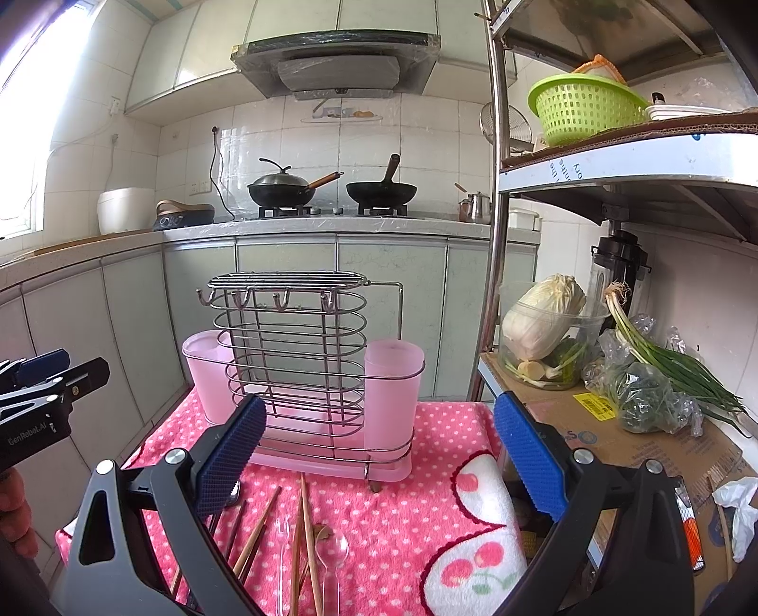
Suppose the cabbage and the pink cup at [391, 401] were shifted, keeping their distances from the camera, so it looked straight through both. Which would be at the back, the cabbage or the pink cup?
The cabbage
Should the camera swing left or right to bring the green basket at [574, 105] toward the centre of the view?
Right
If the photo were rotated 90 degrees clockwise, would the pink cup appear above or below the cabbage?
Above
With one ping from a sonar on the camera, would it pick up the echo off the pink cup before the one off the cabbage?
Yes
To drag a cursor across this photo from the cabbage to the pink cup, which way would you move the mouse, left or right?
Left
